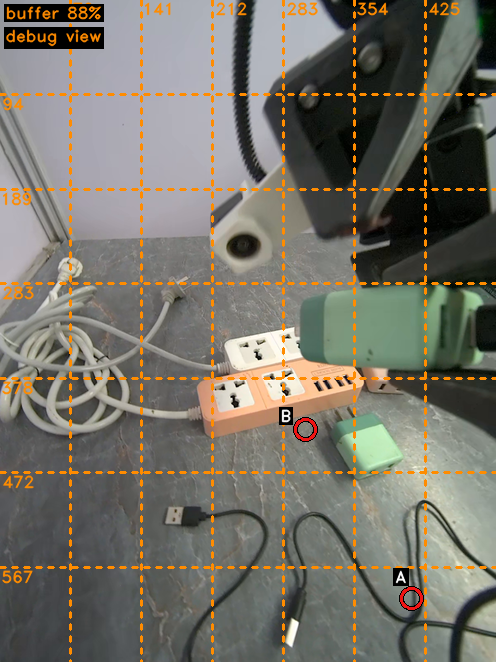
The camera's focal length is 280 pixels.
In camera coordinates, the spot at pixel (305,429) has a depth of 282 millimetres.
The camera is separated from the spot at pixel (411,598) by 192 millimetres.
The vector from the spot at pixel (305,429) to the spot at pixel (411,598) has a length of 135 millimetres.
